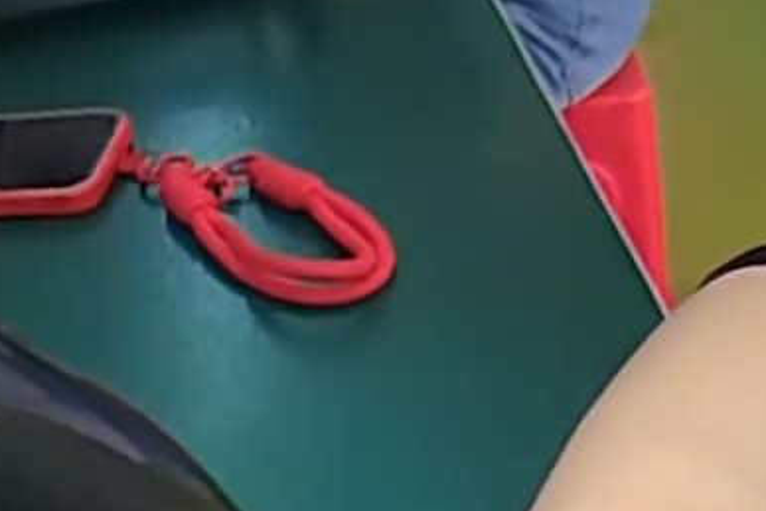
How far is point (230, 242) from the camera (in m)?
0.494
